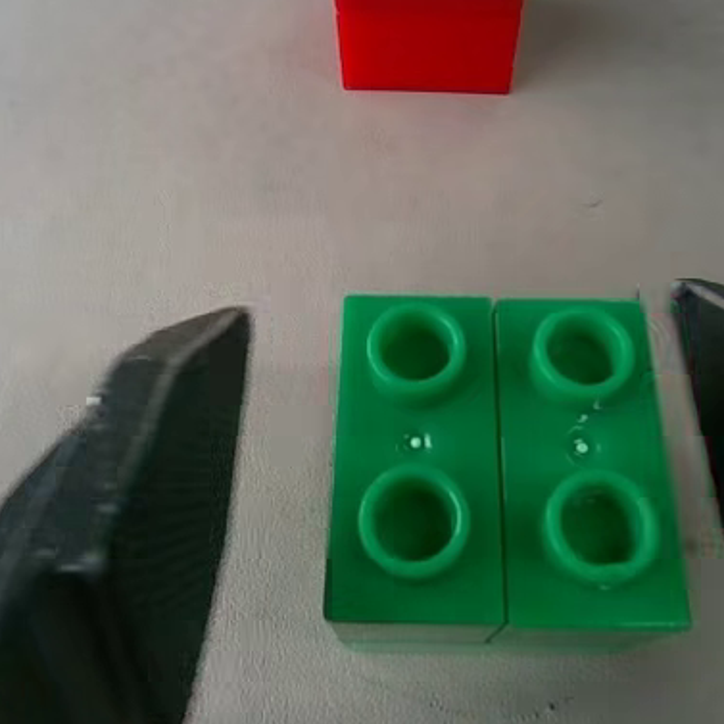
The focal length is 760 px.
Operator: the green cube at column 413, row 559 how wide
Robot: 18mm
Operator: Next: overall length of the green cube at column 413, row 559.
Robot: 39mm
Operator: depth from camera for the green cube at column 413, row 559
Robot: 83mm
